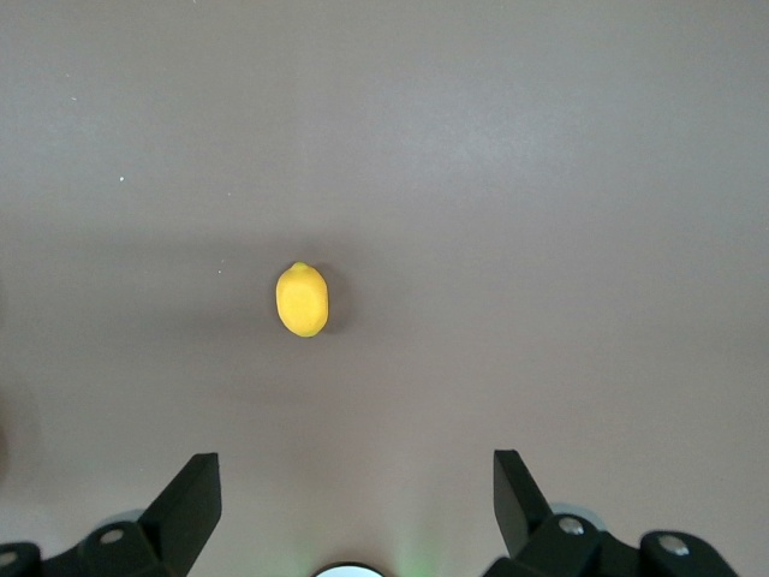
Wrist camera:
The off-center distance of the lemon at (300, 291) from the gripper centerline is 9 centimeters to the left.
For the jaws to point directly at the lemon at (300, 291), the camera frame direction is up.
